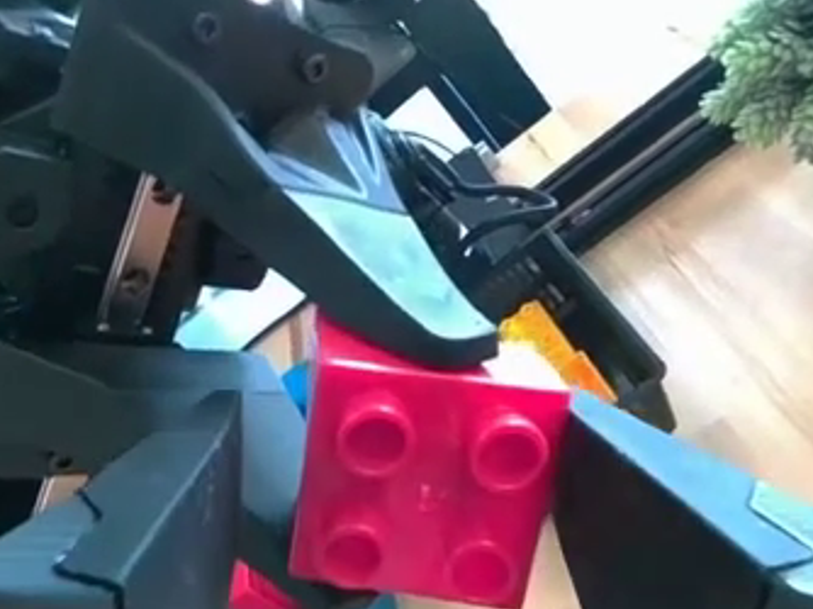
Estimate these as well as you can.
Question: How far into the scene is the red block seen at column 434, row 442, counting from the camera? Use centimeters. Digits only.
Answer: 9.7

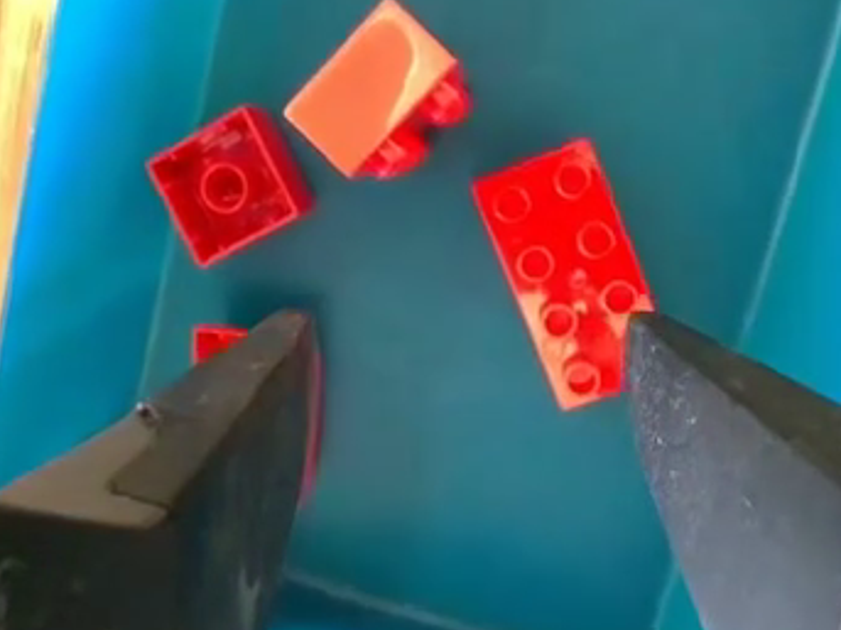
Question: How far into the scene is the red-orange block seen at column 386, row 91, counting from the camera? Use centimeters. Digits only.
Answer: 15.7

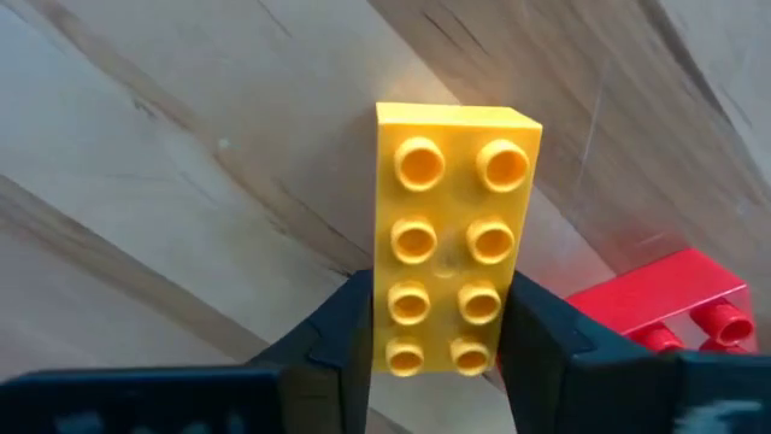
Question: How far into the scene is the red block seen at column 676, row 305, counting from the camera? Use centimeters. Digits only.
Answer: 9.6

